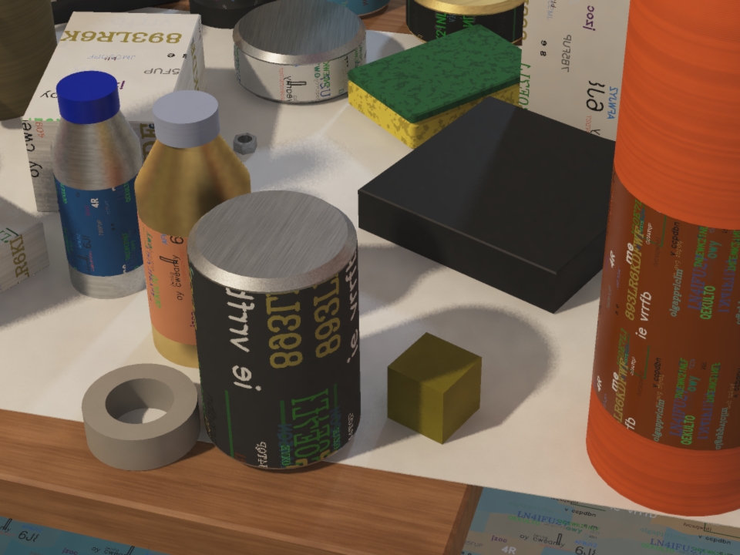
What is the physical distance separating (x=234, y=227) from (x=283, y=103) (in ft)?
1.021

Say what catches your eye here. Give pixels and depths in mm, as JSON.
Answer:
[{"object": "can", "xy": [298, 50], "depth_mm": 951}, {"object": "box", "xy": [501, 202], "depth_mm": 830}]

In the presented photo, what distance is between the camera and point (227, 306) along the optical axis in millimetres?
649

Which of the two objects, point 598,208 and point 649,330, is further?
point 598,208

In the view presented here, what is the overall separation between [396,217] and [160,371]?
17.1 centimetres

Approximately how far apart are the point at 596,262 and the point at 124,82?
0.283 meters

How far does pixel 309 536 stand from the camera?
2.210ft

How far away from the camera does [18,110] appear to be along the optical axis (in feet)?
3.135

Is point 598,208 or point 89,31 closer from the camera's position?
point 598,208

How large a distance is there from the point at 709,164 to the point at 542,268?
21.8 centimetres

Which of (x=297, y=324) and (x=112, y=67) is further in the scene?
(x=112, y=67)

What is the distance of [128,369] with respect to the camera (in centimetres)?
73.4

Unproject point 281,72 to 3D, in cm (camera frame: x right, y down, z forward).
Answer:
(-5.4, -12.7, 94.9)

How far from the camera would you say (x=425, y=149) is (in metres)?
0.873

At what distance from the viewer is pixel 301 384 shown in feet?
2.204

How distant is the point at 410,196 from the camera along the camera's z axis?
83.5 cm

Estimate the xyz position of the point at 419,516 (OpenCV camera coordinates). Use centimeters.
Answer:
(2.2, 10.6, 68.2)

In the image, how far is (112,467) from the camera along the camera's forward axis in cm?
70.9
